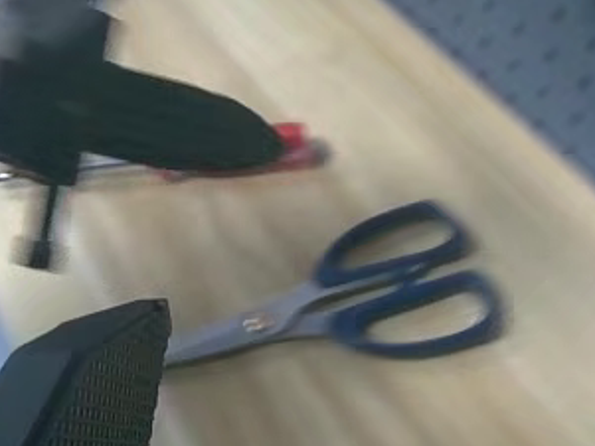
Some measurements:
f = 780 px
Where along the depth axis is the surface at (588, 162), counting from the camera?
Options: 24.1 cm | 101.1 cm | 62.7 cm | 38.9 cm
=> 38.9 cm
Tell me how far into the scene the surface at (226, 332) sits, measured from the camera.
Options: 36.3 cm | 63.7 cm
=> 36.3 cm
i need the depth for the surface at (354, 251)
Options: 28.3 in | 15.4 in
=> 15.4 in
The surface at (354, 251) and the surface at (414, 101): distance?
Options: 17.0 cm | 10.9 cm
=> 10.9 cm
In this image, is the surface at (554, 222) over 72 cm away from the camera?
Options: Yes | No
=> No
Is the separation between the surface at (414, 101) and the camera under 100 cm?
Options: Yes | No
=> Yes
